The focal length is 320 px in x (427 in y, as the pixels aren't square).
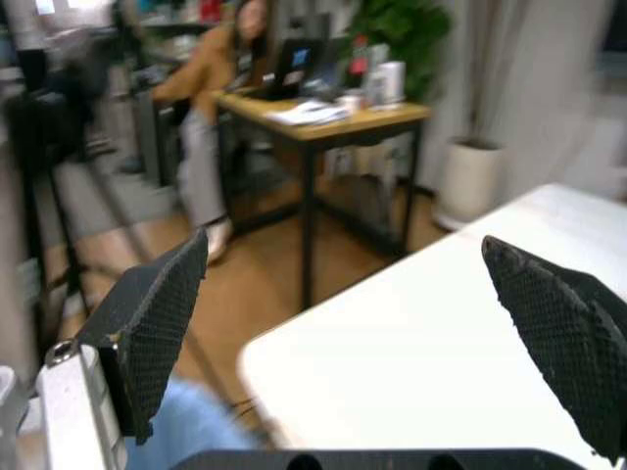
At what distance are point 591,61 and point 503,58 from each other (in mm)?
496

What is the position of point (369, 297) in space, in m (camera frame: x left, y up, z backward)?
(-0.073, -0.058, -0.397)

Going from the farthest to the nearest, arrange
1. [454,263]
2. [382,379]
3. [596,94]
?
[596,94] > [454,263] > [382,379]

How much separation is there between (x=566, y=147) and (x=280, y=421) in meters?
2.279

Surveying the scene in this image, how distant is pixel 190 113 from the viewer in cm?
175.1

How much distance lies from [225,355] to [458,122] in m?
2.051

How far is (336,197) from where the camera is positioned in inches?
86.47

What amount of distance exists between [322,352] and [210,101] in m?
1.657

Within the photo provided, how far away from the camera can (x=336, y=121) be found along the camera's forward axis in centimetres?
127.8

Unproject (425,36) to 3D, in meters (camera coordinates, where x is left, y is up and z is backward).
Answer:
(-0.771, 1.009, -2.133)

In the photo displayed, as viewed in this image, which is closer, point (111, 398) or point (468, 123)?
point (111, 398)

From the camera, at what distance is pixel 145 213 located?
2.288m

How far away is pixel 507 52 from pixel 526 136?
0.426 meters

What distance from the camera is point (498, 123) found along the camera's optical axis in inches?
84.65

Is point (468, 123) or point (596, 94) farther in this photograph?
point (468, 123)

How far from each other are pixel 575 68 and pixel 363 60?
1.251m

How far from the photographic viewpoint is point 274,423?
0.892ft

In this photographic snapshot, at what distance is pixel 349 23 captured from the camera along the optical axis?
2120 mm

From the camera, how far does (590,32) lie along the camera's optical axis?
1.705 meters

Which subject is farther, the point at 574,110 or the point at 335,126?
the point at 574,110

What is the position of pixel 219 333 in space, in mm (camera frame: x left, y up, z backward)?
(436, -348, -1494)

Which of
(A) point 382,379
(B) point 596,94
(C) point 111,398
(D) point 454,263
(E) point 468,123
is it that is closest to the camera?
(C) point 111,398

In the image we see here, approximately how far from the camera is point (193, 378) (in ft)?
4.249
